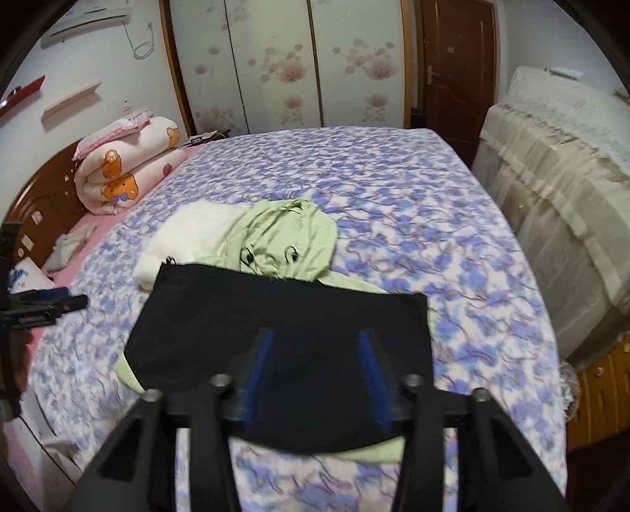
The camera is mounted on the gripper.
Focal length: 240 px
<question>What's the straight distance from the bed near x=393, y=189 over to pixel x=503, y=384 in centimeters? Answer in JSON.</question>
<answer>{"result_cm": 59.7}</answer>
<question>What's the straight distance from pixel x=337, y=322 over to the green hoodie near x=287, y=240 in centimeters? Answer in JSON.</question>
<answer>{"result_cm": 21.6}</answer>
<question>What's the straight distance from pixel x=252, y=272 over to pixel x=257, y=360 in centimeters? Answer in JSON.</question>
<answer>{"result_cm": 40.9}</answer>
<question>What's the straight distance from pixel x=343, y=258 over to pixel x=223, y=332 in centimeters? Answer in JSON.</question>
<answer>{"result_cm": 28.1}</answer>
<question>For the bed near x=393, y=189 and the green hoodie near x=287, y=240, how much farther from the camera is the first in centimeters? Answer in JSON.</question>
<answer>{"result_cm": 16.6}</answer>
